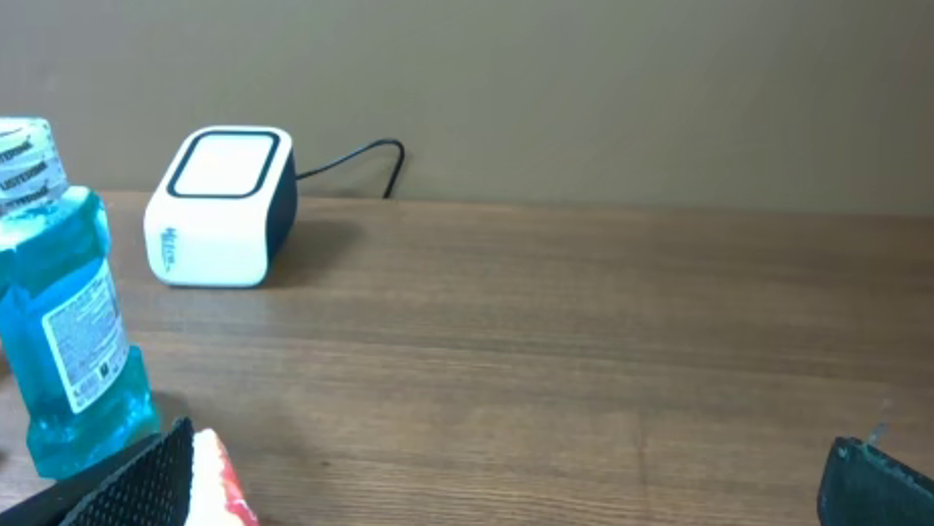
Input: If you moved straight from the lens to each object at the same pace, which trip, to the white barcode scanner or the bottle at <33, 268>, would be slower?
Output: The white barcode scanner.
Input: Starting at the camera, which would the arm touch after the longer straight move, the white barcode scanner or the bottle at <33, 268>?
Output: The white barcode scanner.
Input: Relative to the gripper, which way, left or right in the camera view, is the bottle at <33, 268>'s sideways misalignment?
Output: Left.
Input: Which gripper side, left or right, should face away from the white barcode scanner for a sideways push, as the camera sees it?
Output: Right.
